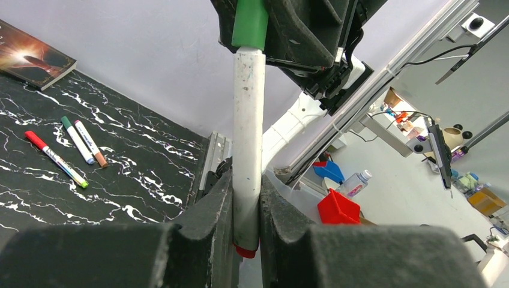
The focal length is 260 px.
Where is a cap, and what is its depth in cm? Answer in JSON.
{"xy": [250, 24], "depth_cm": 9.7}
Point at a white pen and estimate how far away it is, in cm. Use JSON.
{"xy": [247, 138], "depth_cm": 10.7}
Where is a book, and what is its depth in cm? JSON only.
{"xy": [30, 55], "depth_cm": 57.7}
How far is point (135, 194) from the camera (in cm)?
49.4
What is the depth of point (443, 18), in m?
0.621
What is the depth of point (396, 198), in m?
2.453
